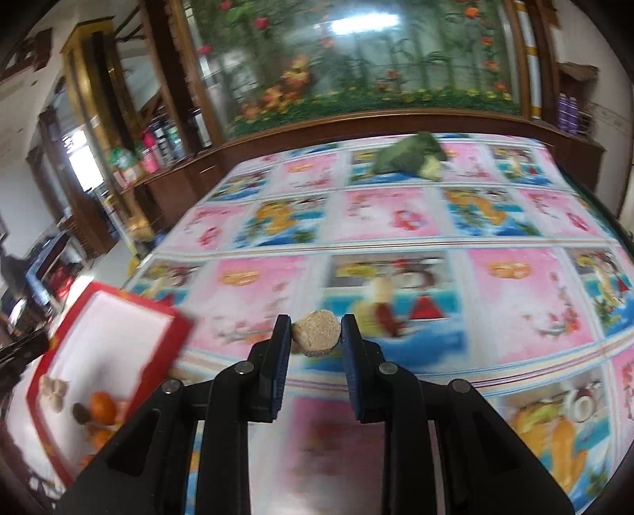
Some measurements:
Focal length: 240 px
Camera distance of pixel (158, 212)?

Roughly 1819 mm.

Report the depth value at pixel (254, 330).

About 205 mm from the camera.

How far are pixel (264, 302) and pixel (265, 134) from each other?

Estimated: 1184 mm.

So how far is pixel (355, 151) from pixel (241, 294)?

approx 359 mm

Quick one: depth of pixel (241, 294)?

About 245 mm from the camera.

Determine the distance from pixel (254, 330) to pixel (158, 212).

Straight line: 2146 mm.

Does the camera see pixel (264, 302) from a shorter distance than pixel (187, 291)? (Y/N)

Y

